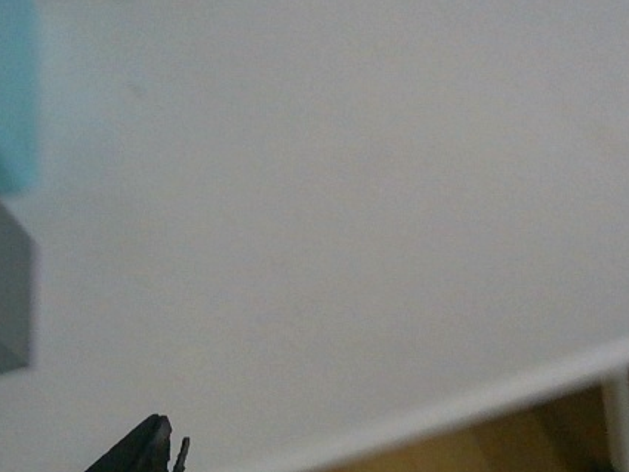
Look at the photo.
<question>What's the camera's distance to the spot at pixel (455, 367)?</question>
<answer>~31.5cm</answer>
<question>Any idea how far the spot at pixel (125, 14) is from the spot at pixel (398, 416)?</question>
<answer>~44.5cm</answer>
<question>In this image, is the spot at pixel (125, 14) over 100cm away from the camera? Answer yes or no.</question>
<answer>no</answer>
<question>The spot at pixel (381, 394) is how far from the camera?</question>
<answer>~30.9cm</answer>
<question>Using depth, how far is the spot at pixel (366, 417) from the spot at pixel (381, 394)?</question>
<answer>~1.5cm</answer>
